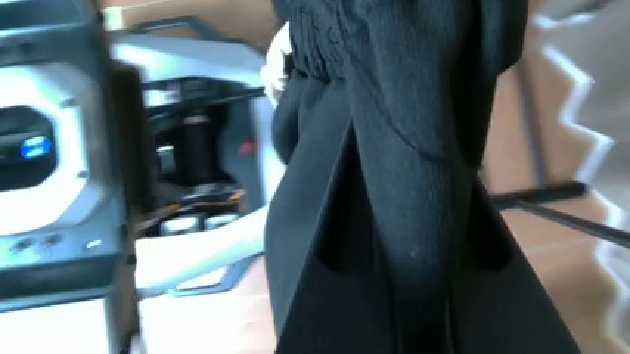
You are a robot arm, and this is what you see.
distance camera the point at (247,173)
Roughly 110.4 centimeters.
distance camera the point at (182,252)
Roughly 108.8 centimeters.
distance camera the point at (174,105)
Roughly 115.1 centimeters.
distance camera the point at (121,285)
Roughly 47.2 centimeters.
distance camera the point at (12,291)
Roughly 45.8 centimeters.
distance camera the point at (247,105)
Roughly 110.8 centimeters.
